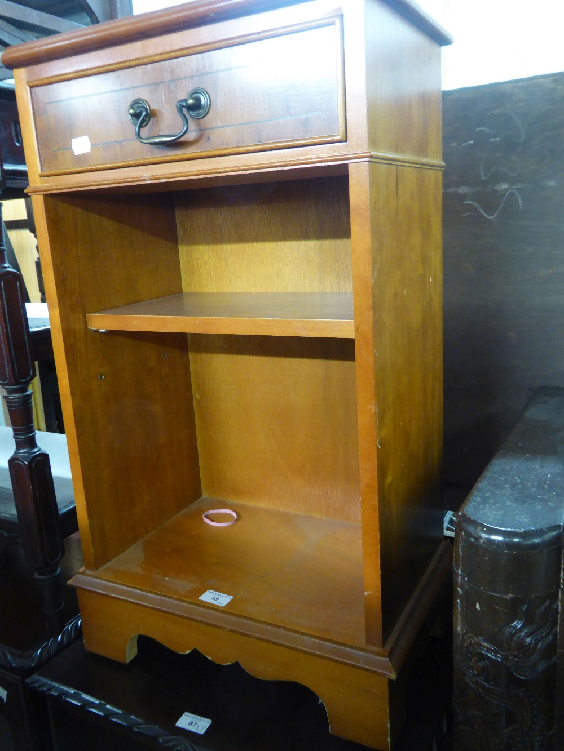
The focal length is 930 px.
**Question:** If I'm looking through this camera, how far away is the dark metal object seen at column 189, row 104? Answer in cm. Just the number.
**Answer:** 106.6

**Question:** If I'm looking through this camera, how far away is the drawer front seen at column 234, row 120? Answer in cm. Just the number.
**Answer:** 106.2

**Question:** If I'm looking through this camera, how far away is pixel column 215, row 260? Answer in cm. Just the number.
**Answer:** 149.0

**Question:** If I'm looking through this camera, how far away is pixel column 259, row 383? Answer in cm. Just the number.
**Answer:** 149.9

